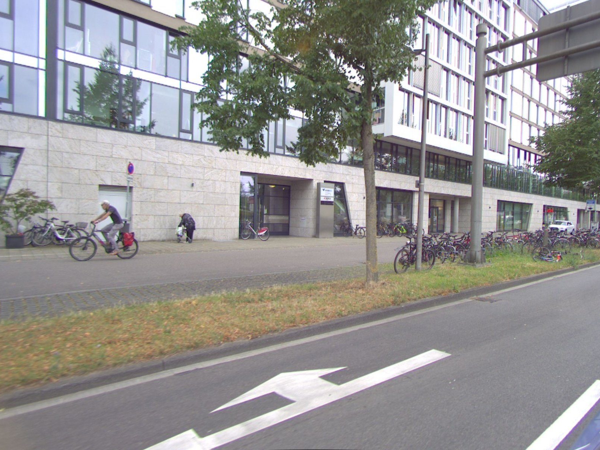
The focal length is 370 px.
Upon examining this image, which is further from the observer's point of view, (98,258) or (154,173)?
(154,173)

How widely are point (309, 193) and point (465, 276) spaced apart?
630 inches

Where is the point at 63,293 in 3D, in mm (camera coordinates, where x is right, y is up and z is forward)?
(-4525, -1270, 7368)

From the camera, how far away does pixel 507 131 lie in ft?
117

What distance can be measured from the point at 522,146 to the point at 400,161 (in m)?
20.3

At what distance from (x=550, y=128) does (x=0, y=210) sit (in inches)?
1027

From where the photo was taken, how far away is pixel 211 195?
19.6 m

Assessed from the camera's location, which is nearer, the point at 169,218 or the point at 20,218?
the point at 20,218

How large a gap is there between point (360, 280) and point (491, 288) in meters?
3.03

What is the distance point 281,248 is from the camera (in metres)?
16.8

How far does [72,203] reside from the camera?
52.2 feet

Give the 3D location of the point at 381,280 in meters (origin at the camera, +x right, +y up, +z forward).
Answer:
(1.75, -1.14, 7.90)

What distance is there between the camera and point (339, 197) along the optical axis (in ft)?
83.2

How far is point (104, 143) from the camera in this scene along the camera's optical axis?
16.5 m

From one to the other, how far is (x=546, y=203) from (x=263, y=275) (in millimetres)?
51035

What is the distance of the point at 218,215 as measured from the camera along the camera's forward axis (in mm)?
19827

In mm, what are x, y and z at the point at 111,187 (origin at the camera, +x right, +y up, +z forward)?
(-8391, 1618, 17051)

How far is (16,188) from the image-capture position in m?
14.8

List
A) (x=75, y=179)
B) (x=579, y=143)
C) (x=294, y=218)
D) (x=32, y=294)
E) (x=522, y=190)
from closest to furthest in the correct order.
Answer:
(x=32, y=294) < (x=75, y=179) < (x=579, y=143) < (x=294, y=218) < (x=522, y=190)

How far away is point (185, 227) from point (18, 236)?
20.1ft

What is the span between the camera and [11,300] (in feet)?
22.3

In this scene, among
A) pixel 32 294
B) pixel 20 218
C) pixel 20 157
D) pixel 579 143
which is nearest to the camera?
pixel 32 294

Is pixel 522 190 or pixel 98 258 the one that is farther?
pixel 522 190
